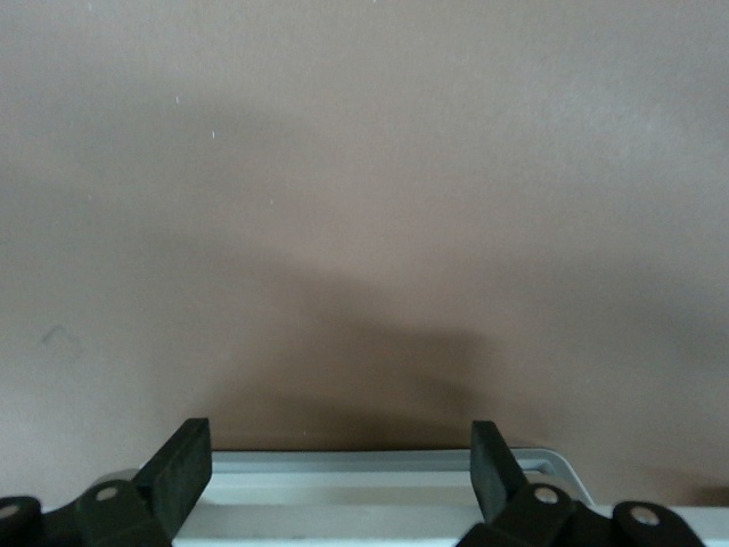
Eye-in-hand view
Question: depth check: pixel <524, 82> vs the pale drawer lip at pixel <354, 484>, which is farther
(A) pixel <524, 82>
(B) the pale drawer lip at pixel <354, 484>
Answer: B

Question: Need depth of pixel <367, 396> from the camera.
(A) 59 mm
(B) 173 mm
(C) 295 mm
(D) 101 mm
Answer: C

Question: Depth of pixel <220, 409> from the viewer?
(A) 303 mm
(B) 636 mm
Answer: A

